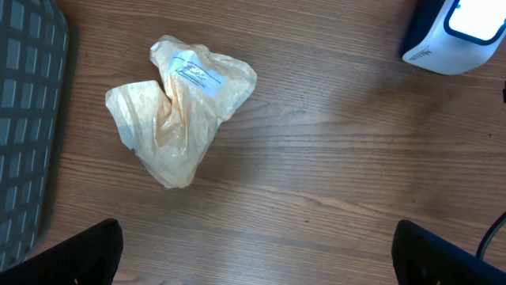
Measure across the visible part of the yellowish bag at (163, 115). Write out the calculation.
Physical span ≈ 15.9 cm
Edge pixels: (137, 154), (208, 50)
Span in the image = √((208 − 137)² + (154 − 50)²) = 126 px
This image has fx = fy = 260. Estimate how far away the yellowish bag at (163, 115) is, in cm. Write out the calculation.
Distance from the camera = focal length × physical span / span in the image = 260 × 15.9 / 126 = 32.8 cm
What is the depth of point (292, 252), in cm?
38.8
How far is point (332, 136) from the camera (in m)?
0.379
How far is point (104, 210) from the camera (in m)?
0.369
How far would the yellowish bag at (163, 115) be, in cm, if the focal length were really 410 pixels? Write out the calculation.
Distance from the camera = focal length × physical span / span in the image = 410 × 15.9 / 126 = 51.7 cm
